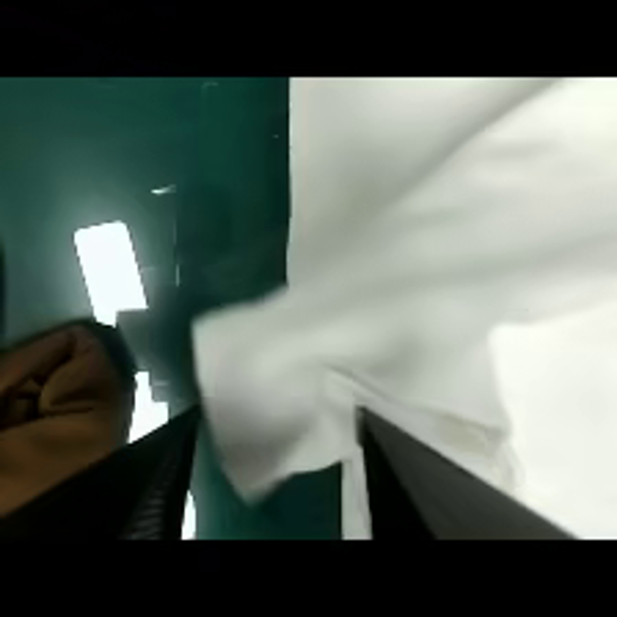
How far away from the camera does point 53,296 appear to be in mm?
246

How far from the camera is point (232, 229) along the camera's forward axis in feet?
0.821

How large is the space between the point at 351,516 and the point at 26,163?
0.599ft

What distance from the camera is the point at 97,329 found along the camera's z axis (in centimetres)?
24.9

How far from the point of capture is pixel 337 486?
0.263 metres

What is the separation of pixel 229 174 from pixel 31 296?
0.283ft

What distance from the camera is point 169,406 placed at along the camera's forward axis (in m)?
0.255

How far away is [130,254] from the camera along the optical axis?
0.247 m

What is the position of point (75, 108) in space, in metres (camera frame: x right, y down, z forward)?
(-0.077, -0.076, 0.239)

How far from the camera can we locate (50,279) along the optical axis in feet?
0.803

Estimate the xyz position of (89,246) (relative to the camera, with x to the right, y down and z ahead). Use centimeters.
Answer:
(-7.3, -2.7, 24.5)

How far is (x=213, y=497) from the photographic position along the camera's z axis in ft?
0.852

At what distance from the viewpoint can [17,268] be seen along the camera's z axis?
24.3 centimetres

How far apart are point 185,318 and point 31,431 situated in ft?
0.224

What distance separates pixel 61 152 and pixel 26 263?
1.67 inches

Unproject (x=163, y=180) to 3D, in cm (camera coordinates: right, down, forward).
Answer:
(-4.6, -5.2, 24.5)

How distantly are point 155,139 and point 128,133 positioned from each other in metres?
0.010

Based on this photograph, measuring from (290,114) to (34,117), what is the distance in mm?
93
